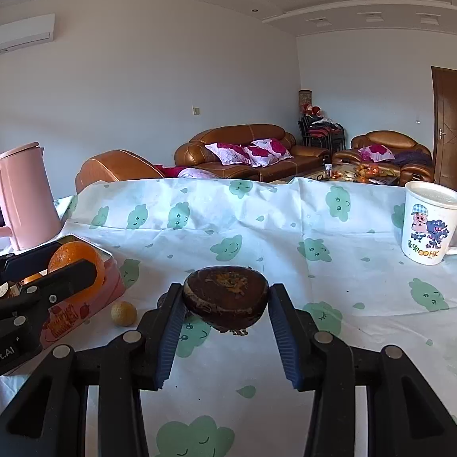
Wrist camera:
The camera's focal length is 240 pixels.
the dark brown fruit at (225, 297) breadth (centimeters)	4
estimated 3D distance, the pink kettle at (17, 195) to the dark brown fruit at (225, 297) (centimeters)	51
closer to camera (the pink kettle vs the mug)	mug
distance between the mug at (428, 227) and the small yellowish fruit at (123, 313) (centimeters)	37
